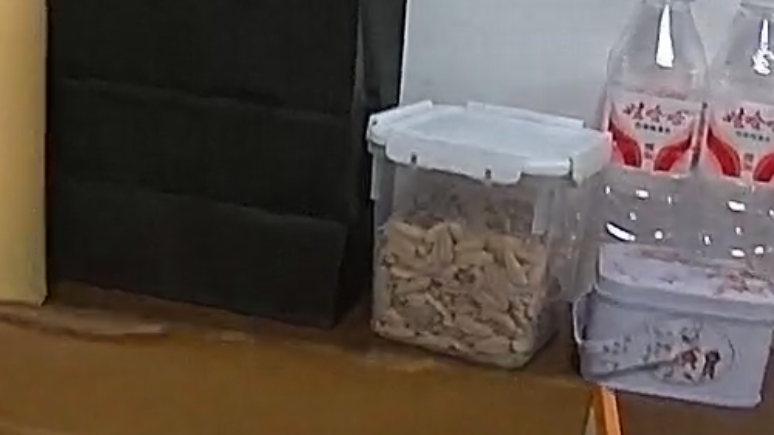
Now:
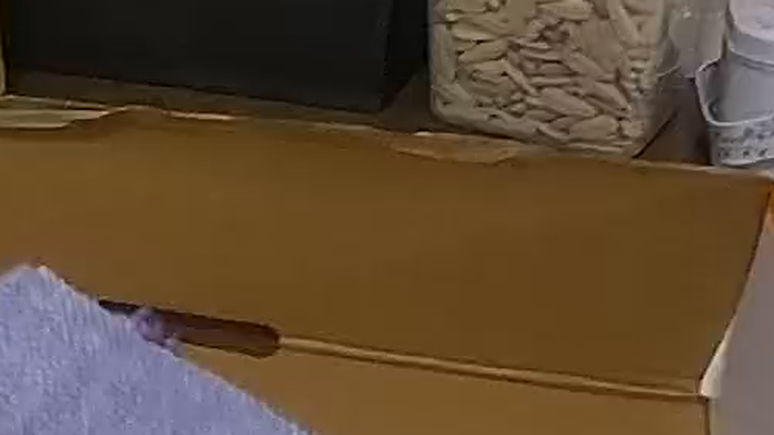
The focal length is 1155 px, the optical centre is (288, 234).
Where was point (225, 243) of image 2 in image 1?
[235, 420]
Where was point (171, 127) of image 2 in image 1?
[205, 342]
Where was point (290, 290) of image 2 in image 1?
out of view
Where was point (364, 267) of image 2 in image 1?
out of view
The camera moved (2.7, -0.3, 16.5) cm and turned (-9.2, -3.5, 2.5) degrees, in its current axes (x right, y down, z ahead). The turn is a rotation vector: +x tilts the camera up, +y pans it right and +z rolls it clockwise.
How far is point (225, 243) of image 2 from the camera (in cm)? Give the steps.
Same point in image 1: (235, 420)
Lens distortion: small
With the camera's turn undone = (235, 420) rotated by (9.2, 3.5, -2.5) degrees = (310, 233)
Parallax in x = 310 − 225 = 85 px
Pixels from centre = 310 − 288 = 22 px
Depth = (focal length × move right − pixels from centre × move ahead) ÷ parallax = (1155 × 2.7 − 22 × 16.5) ÷ 85 = (3118.5 − 363) ÷ 85 = 2755.5 ÷ 85 = 32.4 cm
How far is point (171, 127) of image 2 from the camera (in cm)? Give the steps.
Same point in image 1: (205, 342)
Lens distortion: small
With the camera's turn undone = (205, 342) rotated by (9.2, 3.5, -2.5) degrees = (277, 158)
Parallax in x = 277 − 171 = 106 px
Pixels from centre = 277 − 288 = -11 px
Depth = (focal length × move right − pixels from centre × move ahead) ÷ parallax = (1155 × 2.7 − (-11) × 16.5) ÷ 106 = (3118.5 − (-181.5)) ÷ 106 = 3300 ÷ 106 = 31.1 cm
